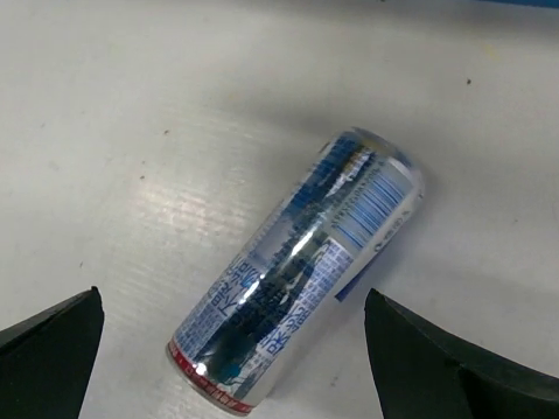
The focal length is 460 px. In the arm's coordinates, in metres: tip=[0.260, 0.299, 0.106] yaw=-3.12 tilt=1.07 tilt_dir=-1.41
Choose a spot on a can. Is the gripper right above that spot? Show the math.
Can: at (363, 188)
Where the gripper would land: (259, 309)
Gap right in the picture ≈ 0.043 m
Gap up in the picture ≈ 0.048 m
Picture right, in the arm's axes = (cos(yaw), sin(yaw)) = (cos(-3.12), sin(-3.12)) = (-1.000, -0.022)
Picture up, in the arm's axes = (-sin(yaw), cos(yaw)) = (0.022, -1.000)
Move = gap right × picture right + gap up × picture up = 0.043 × (-1.000, -0.022) + 0.048 × (0.022, -1.000) = (-0.042, -0.049) m
New position = tip + move = (0.260, 0.299) + (-0.042, -0.049) = (0.218, 0.250) m
Distance to move = √((-0.042)² + (-0.049)²) = 0.065 m
Lined up (within 0.02 m)? 0.065 ≥ 0.02, so no
